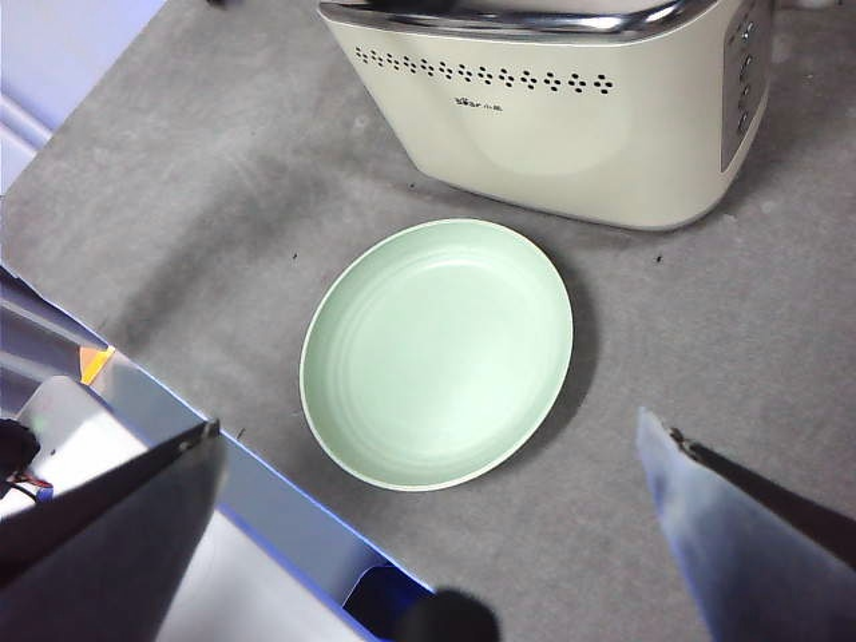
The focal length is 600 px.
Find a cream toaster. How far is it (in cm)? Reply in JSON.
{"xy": [610, 113], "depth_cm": 31.0}
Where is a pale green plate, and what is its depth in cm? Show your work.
Pixel: (435, 360)
Opposite edges: (332, 458), (539, 251)
Size in the image = sqrt((539 - 332)^2 + (458 - 251)^2) = 293 px
Real size ≈ 19.6 cm
Distance = focal length * real size / size in the image = 600 * 19.6 / 293 = 40.1 cm
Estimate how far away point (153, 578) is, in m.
0.10
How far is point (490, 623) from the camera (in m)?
0.15
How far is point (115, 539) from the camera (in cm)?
9.1
